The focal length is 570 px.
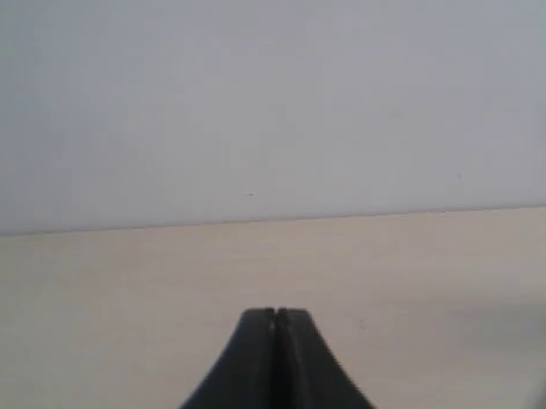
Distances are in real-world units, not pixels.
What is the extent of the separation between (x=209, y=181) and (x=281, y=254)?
12.4 centimetres

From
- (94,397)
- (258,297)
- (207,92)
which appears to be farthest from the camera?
(207,92)

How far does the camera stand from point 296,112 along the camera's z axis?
2.084 feet

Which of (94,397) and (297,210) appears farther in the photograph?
(297,210)

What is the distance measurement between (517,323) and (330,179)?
0.865 feet

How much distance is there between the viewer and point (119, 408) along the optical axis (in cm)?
42.2

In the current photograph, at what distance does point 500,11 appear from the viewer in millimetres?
592

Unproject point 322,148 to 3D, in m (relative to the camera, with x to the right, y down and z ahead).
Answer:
(0.056, -0.063, 0.655)

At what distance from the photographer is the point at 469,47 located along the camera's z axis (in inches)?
23.95

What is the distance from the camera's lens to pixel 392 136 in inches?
25.62

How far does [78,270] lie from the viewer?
616 mm

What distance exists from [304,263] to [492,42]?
30.5 cm

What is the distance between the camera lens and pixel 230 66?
610 millimetres

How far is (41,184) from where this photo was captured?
667 mm

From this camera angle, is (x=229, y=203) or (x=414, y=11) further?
(x=229, y=203)

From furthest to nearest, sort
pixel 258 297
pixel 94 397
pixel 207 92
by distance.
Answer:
pixel 207 92, pixel 258 297, pixel 94 397

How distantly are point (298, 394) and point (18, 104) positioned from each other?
2.040ft

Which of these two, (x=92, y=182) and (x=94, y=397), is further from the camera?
(x=92, y=182)

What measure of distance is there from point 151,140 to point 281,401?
0.575 metres

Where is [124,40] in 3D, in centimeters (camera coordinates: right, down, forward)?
(-15.3, -17.0, 59.6)

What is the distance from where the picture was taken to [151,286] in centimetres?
57.5

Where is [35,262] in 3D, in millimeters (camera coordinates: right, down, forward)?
(-261, 64, 638)

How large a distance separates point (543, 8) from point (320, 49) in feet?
0.754
